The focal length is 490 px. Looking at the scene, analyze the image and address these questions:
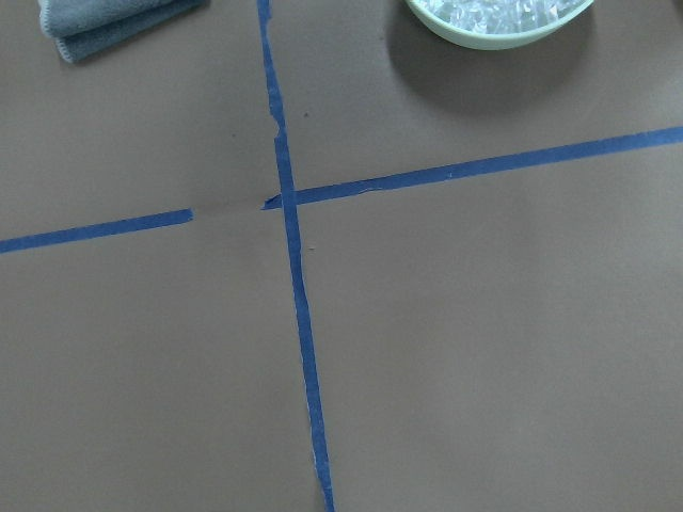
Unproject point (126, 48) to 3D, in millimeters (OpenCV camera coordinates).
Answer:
(-163, -155, 371)

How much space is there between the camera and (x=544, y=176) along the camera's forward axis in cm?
32.8

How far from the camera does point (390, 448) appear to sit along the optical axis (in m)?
0.335

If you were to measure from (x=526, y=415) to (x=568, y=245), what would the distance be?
115 millimetres

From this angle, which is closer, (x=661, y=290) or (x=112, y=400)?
(x=661, y=290)

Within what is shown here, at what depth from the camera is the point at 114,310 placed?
365mm

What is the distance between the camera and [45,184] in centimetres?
37.6

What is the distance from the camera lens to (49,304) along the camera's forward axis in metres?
0.372

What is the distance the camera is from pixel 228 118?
1.177 ft

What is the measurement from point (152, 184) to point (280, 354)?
15.7 centimetres

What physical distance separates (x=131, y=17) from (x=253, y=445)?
1.059 feet

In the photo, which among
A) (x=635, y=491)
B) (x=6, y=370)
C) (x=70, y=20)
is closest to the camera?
(x=635, y=491)

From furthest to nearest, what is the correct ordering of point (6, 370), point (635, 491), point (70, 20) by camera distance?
point (6, 370) > point (70, 20) > point (635, 491)

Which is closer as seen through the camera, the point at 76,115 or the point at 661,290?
the point at 661,290

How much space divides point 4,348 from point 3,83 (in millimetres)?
206

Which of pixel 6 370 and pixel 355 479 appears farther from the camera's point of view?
pixel 6 370

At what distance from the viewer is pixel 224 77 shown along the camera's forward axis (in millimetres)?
360

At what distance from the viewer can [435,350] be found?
33.3 centimetres

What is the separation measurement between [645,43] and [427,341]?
24.4 cm

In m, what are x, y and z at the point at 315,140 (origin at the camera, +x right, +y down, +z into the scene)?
(-0.019, -0.081, 0.350)

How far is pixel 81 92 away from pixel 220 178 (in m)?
0.131

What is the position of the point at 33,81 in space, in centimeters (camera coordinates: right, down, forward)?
(-24.0, -13.4, 38.1)

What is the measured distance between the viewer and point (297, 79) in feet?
1.158
